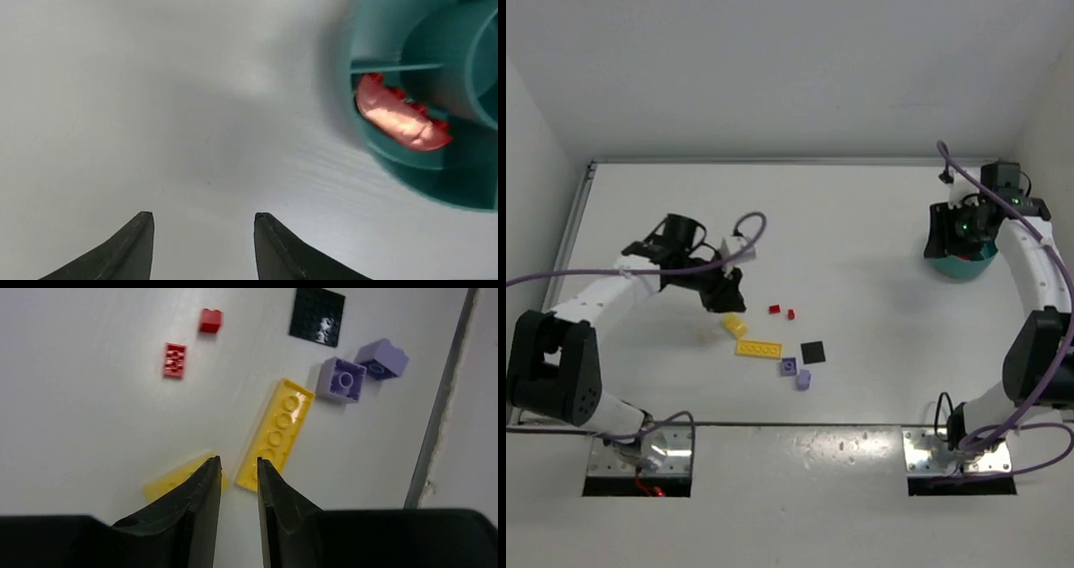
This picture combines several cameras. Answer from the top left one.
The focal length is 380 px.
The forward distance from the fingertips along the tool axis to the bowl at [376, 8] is 6 inches.
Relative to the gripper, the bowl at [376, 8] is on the right.
